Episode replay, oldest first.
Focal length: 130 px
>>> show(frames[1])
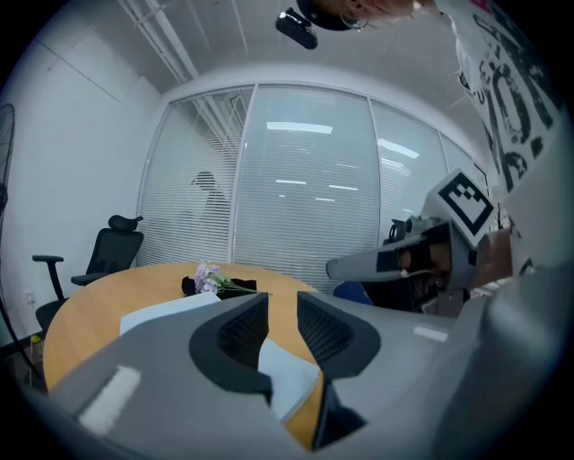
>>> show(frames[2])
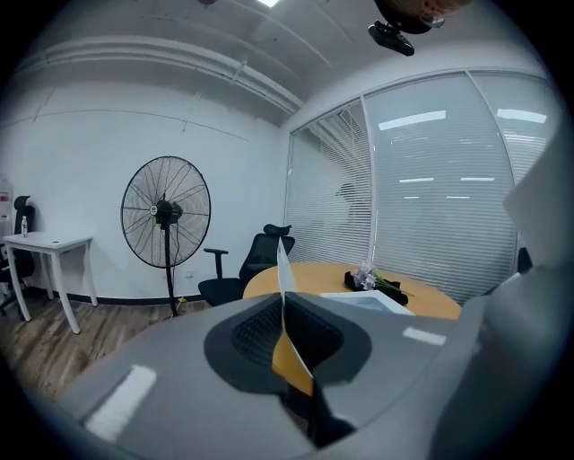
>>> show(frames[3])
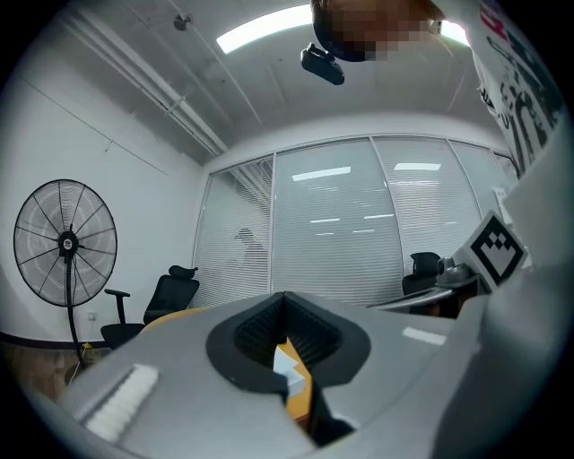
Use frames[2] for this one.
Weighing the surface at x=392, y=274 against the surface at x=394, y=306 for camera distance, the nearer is the surface at x=394, y=306.
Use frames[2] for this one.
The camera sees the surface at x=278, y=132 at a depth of 199.8 centimetres.
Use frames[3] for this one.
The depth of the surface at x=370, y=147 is 118.2 centimetres.
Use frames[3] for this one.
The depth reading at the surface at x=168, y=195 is 147.5 centimetres.
